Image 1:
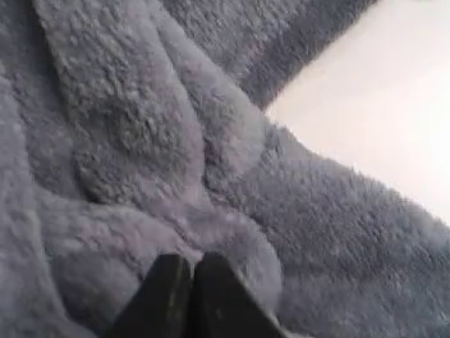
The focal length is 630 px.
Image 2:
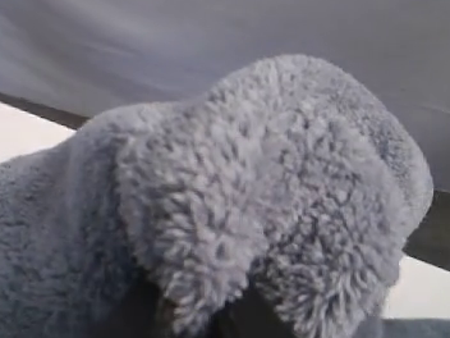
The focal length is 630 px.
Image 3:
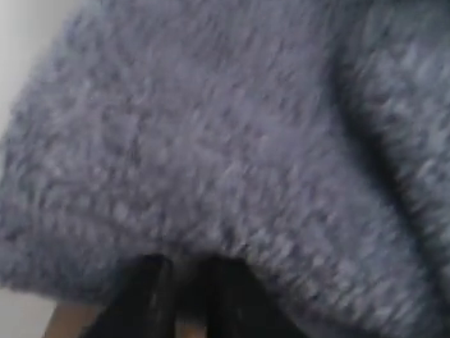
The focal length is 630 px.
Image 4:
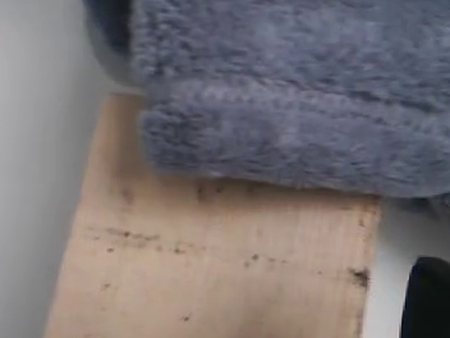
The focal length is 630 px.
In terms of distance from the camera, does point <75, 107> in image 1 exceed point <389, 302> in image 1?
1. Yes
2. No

2. No

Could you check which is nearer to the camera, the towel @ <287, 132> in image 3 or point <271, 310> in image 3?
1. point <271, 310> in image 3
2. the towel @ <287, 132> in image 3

1. point <271, 310> in image 3

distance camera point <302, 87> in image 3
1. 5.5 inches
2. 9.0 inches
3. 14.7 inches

1. 5.5 inches

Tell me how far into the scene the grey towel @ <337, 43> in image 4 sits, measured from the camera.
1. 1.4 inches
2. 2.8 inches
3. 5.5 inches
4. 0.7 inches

3. 5.5 inches

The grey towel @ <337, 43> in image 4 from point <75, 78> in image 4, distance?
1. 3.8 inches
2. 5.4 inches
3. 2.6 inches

2. 5.4 inches

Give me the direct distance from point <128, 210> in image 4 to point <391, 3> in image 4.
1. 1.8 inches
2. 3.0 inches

2. 3.0 inches

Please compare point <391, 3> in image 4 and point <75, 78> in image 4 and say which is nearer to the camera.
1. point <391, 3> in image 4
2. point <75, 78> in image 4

1. point <391, 3> in image 4

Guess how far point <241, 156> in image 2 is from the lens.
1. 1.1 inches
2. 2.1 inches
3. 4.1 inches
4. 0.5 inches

3. 4.1 inches

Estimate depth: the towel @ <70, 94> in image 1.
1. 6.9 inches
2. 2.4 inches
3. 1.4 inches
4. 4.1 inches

1. 6.9 inches

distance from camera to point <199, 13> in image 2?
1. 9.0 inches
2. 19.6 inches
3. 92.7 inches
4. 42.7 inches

4. 42.7 inches

